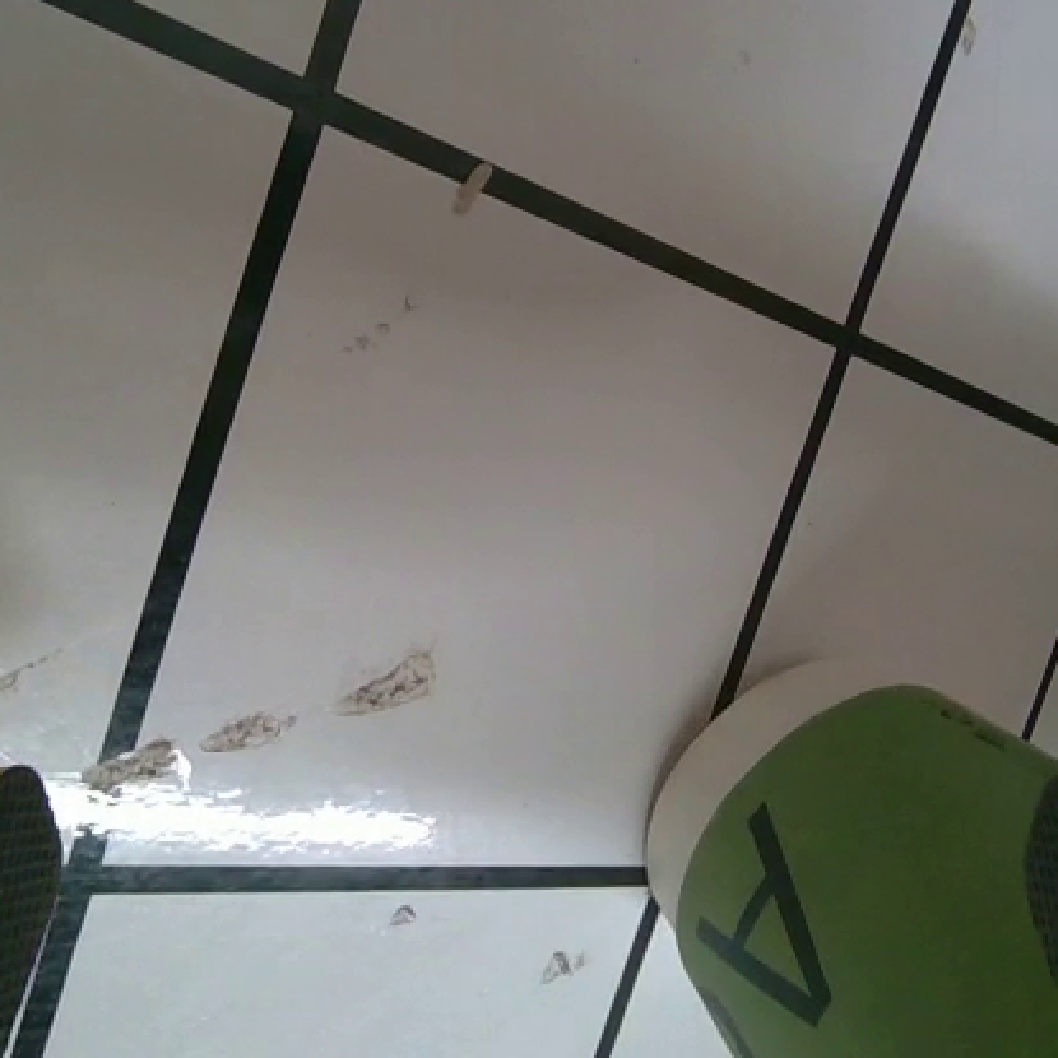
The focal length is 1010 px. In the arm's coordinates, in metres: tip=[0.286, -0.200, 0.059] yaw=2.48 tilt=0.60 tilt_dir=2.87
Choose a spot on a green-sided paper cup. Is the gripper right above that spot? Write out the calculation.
Green-sided paper cup: at (916, 880)
Spot straight below the gripper: (336, 628)
Offset right in the image ≈ 0.051 m
Offset up in the image ≈ -0.025 m
Image right, in the arm's axes = (cos(yaw), sin(yaw)) = (cos(2.48), sin(2.48)) = (-0.789, 0.614)
Image up, in the arm's axes = (-sin(yaw), cos(yaw)) = (-0.614, -0.789)
Move = offset right × image right + offset up × image up = 0.051 × (-0.789, 0.614) + (-0.025) × (-0.614, -0.789) = (-0.025, 0.051) m
Target = tip + move = (0.286, -0.200) + (-0.025, 0.051) = (0.261, -0.149) m
Length of the move = √((-0.025)² + 0.051²) = 0.057 m
Lined up (within 0.02 m)? 0.057 ≥ 0.02, so no
